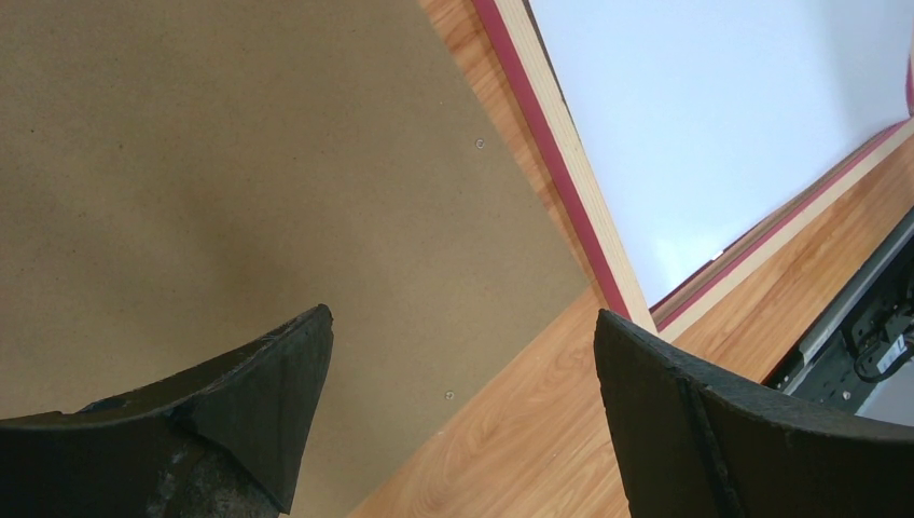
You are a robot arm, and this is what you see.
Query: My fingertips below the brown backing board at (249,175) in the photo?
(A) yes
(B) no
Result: (A)
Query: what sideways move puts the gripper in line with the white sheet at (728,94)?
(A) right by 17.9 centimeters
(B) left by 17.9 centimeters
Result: (A)
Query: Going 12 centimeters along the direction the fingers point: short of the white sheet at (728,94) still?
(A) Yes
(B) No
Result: (A)
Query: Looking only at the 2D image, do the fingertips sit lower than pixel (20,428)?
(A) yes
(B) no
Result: (B)
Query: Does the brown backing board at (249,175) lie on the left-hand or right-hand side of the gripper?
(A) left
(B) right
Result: (A)
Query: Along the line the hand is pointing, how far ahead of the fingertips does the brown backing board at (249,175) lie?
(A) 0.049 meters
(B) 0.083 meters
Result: (B)
